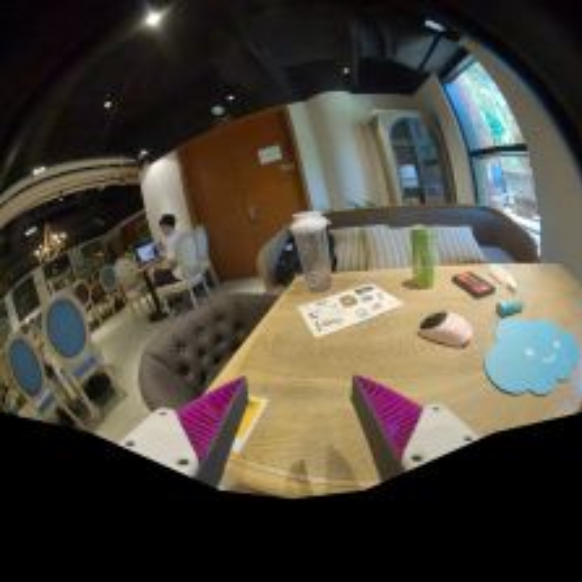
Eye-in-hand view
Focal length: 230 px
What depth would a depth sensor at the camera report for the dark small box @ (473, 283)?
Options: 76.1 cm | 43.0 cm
43.0 cm
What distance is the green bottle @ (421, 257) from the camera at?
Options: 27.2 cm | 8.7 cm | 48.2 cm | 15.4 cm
48.2 cm
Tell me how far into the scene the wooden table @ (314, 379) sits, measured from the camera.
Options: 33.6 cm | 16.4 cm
33.6 cm
